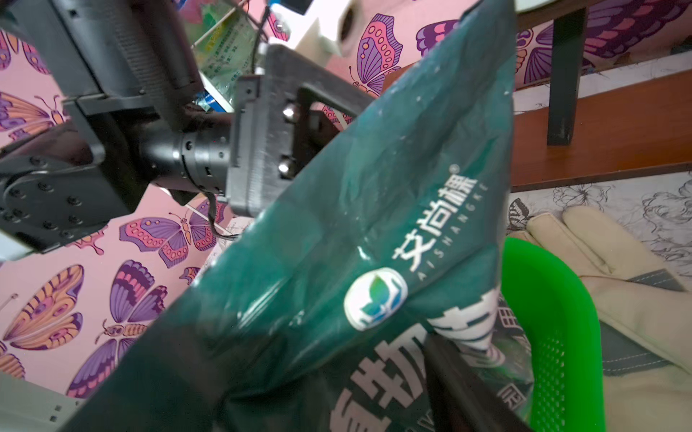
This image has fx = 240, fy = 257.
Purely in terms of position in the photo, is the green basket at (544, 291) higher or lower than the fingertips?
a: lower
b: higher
b
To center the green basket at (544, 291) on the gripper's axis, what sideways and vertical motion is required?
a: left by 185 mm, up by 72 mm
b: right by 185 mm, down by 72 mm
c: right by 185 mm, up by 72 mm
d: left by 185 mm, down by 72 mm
b
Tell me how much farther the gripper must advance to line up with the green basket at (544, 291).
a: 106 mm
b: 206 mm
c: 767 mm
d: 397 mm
a
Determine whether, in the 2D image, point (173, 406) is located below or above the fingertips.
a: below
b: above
a
